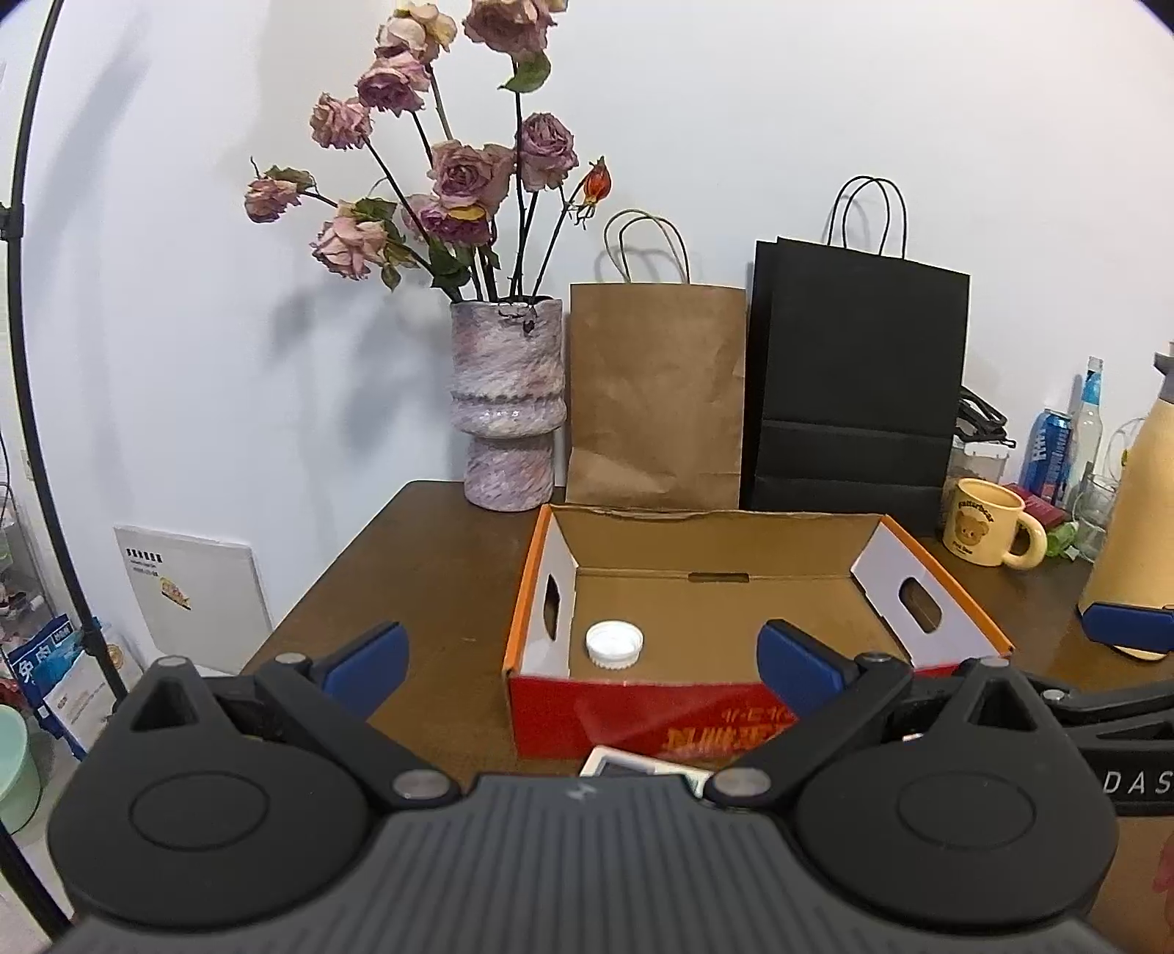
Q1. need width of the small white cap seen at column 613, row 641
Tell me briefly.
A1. Around 0.040 m, I'd say.

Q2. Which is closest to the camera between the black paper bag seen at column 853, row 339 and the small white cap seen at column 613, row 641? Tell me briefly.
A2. The small white cap, I think.

